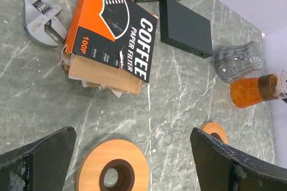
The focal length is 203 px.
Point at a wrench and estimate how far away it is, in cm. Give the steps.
Position in the image: (37, 24)
Endpoints: (24, 22), (57, 18)
Size in pixels = √((57 - 24)² + (22 - 18)²) = 33 px
True size ≈ 4.5 cm
Distance = focal length × true size / size in pixels = 203 × 4.5 / 33 = 27.7 cm
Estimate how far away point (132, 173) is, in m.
0.32
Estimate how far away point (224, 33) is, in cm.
62.1
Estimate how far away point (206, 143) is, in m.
0.11
